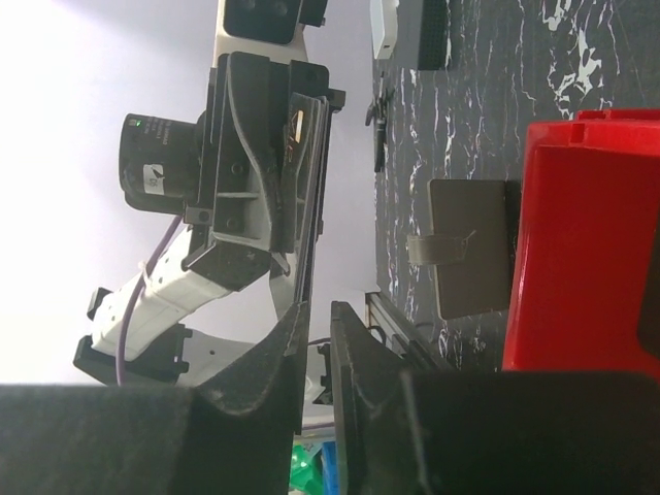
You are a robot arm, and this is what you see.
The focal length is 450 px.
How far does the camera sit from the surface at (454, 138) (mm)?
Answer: 469 millimetres
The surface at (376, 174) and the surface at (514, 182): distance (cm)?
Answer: 50.3 centimetres
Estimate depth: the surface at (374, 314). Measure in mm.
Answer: 920 millimetres
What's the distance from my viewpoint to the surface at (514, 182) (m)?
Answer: 0.353 metres
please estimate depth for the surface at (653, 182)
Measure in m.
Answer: 0.192 metres
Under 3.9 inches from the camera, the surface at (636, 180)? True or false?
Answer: false
